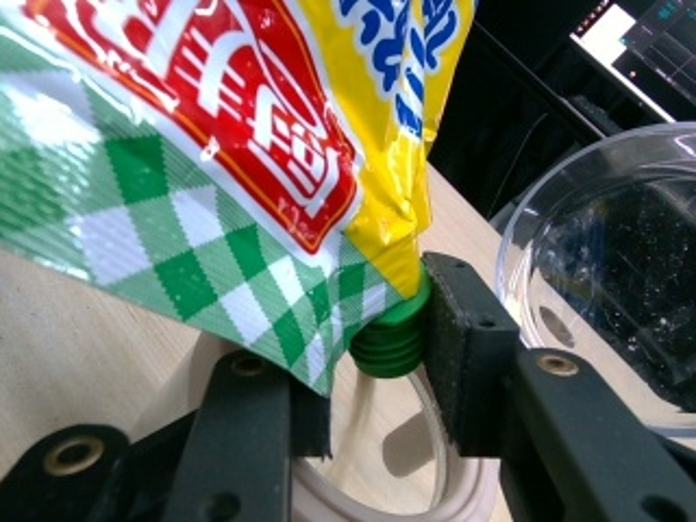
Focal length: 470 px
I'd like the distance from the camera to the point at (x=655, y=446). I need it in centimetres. About 5.8 cm.
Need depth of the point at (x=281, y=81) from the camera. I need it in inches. About 2.5 in.
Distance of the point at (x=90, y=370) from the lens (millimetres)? About 169 mm.
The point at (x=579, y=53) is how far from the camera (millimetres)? About 1547 mm.
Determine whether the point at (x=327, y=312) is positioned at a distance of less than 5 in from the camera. Yes.
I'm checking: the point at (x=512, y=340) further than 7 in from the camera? No.
